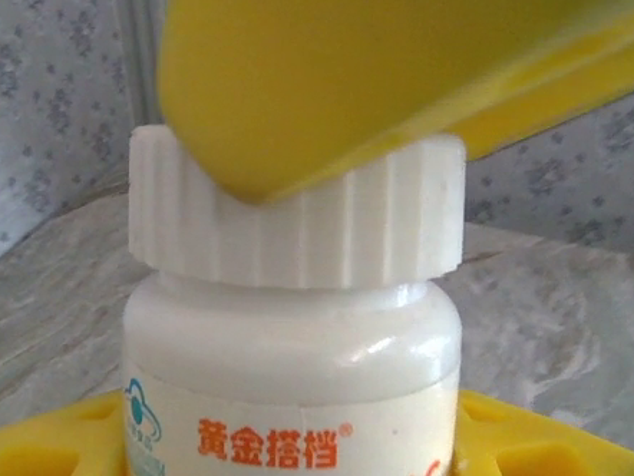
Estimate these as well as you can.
- Camera distance of the point at (151, 360)?
- about 6.5 cm
- Need depth of the white bottle @ (290, 394) from the camera.
- about 6.0 cm
- Along the viewing direction, how far away is the cap @ (297, 221)?
- about 5.8 cm
- From the camera's point of view, is the point at (633, 399) or the point at (63, 248) farther away?
- the point at (63, 248)
